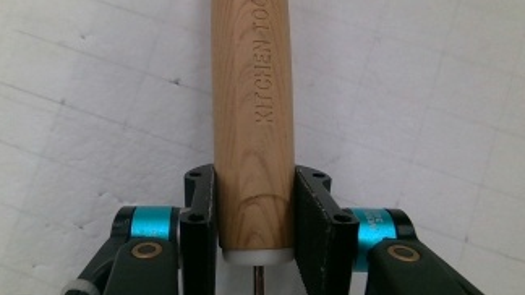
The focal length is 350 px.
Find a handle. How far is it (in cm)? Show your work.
Position in the image: (250, 18)
Opposite edges: (213, 125), (291, 123)
Apparent span = sqrt((291 - 213)^2 + (125 - 123)^2) = 78 px
Physical span: about 1.9 cm
Distance = focal length * physical span / apparent span = 350 * 1.9 / 78 = 8.5 cm
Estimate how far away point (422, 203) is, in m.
0.114
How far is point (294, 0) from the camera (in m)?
0.121
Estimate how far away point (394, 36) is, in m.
0.119
